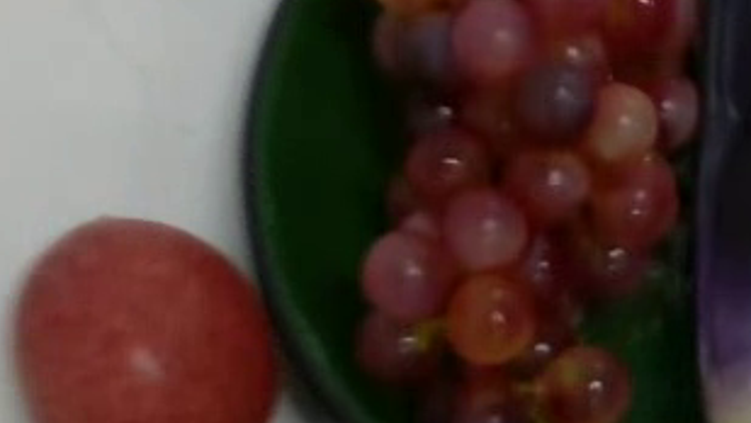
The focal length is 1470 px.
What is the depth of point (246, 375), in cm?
33.9
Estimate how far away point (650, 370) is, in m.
0.367
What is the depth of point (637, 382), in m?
0.366
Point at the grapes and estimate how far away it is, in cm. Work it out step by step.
Position in the image: (509, 154)
Edges: (400, 169), (675, 171)
Apparent size = sqrt((675 - 400)**2 + (171 - 169)**2) = 275 px
Actual size ~ 6.6 cm
Depth = focal length * actual size / apparent size = 1470 * 6.6 / 275 = 35.3 cm
